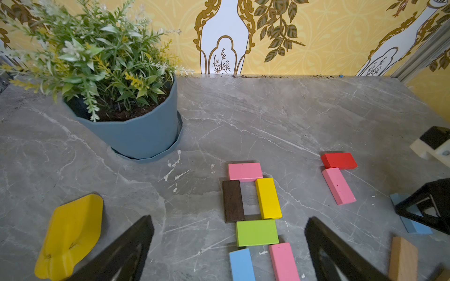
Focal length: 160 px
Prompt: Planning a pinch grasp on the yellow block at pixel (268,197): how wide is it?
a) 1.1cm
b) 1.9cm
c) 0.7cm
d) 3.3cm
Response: d

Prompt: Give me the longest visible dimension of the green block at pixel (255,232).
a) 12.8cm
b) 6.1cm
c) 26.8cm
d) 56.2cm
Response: b

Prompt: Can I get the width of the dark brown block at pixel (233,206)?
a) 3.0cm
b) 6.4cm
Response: a

